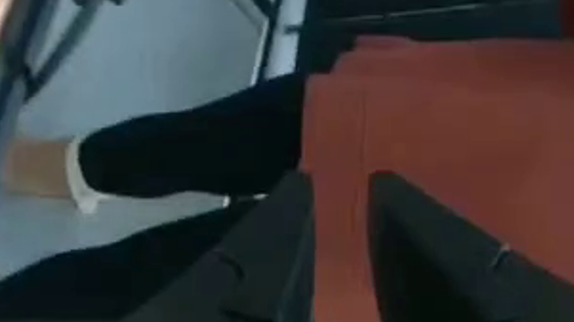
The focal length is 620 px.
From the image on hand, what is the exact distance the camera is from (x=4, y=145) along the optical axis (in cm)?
24.0

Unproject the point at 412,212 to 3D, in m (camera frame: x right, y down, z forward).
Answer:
(0.018, 0.007, 0.088)

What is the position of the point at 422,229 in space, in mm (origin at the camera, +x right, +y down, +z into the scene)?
(18, 9, 82)

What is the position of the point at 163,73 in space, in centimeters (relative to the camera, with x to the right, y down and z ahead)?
(-31.7, -22.6, 157.0)

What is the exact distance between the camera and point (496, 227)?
48.6cm

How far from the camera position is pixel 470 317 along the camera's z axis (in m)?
0.064

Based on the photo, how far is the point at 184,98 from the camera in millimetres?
1661

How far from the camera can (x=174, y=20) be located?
63.03 inches

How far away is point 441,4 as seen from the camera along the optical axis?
203.5cm

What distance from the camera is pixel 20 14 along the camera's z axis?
242 mm

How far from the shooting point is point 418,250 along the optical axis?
0.260 feet

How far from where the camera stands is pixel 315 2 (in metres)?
2.249
